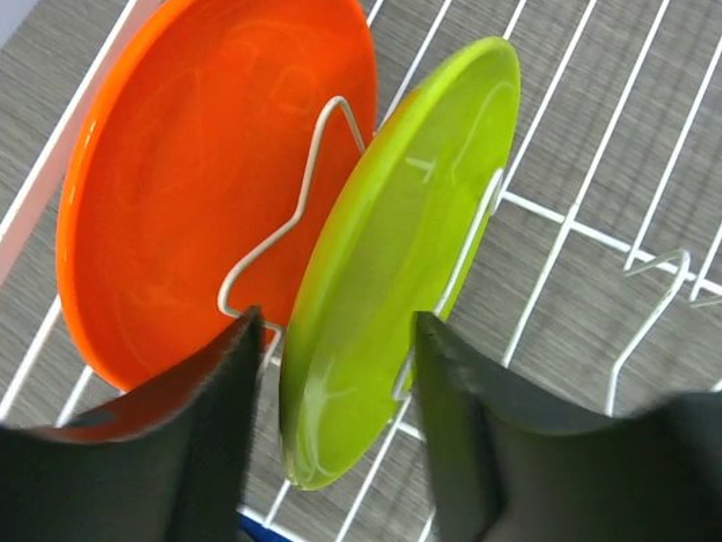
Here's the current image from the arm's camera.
**Question:** The spot at x=582, y=37 or the spot at x=204, y=373: which one is nearer the camera?
**Answer:** The spot at x=204, y=373

**Question:** Is the separation between the spot at x=648, y=195 and the camera under 500mm?
**Answer:** Yes

**Question:** What depth would a depth sensor at the camera report for the spot at x=671, y=77?
**Answer:** 254mm

